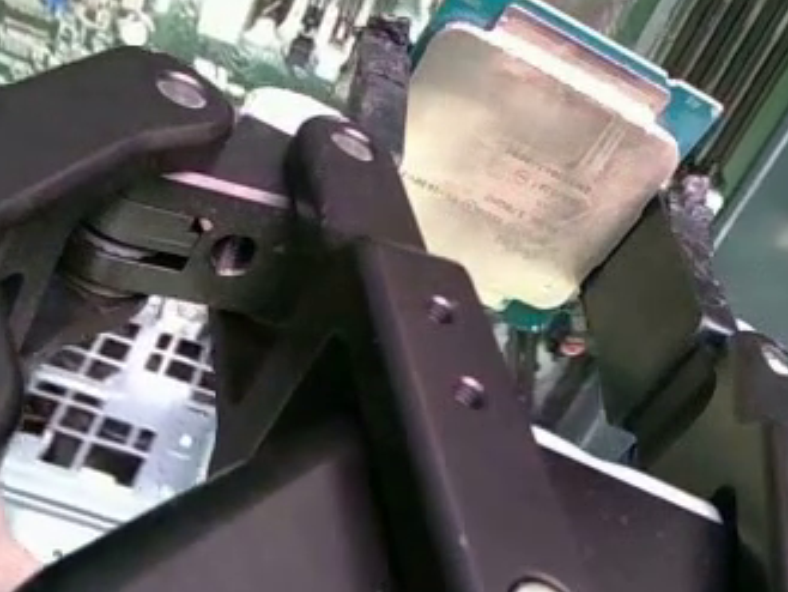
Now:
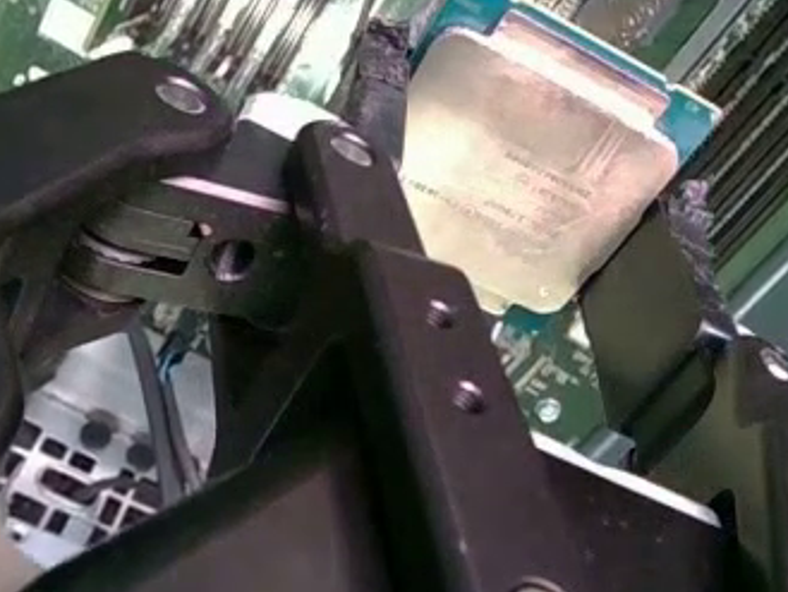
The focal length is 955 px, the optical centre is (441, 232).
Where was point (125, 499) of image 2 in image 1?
hidden
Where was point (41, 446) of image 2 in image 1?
hidden
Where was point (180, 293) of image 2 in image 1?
on the gripper
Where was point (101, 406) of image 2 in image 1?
hidden
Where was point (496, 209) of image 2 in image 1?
moved
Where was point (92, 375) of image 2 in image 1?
hidden
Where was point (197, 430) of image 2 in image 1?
hidden
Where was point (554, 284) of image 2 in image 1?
moved
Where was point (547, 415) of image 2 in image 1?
hidden
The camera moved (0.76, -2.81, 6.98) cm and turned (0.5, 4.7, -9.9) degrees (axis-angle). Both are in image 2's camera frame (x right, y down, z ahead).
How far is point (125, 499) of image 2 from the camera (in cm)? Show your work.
Match in image 1: hidden, so can't triangulate
Depth by eye ≈ 30.6 cm
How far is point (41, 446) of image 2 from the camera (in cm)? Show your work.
Match in image 1: hidden, so can't triangulate
Depth by eye ≈ 30.5 cm
